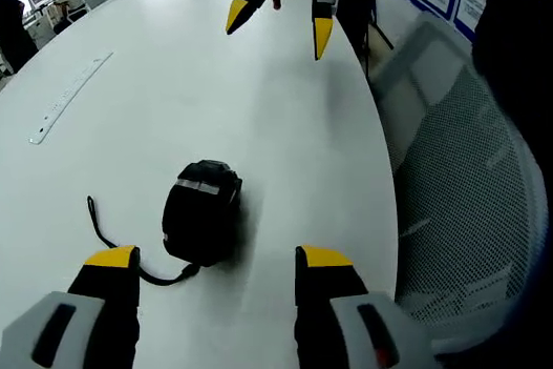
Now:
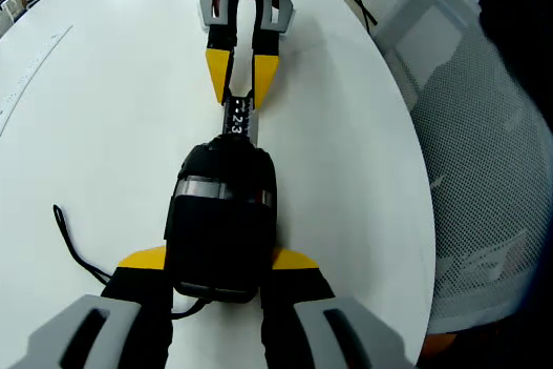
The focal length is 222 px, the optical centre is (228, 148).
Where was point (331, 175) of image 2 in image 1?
[298, 199]
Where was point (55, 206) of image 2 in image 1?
[88, 197]
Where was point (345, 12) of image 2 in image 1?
[349, 57]
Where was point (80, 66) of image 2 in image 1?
[119, 92]
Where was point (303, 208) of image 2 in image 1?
[271, 221]
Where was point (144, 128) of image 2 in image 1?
[164, 150]
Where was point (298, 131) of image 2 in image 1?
[278, 164]
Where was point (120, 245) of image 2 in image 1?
[134, 229]
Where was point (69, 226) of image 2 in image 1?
[99, 213]
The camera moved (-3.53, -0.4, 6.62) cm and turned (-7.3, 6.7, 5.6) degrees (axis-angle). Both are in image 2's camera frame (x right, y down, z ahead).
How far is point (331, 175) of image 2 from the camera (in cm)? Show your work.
Match in image 1: (298, 199)
Lens distortion: too large to triangulate
Depth ~ 17.4 cm
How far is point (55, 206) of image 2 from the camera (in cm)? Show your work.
Match in image 1: (88, 197)
Lens distortion: too large to triangulate
Depth ~ 15.6 cm
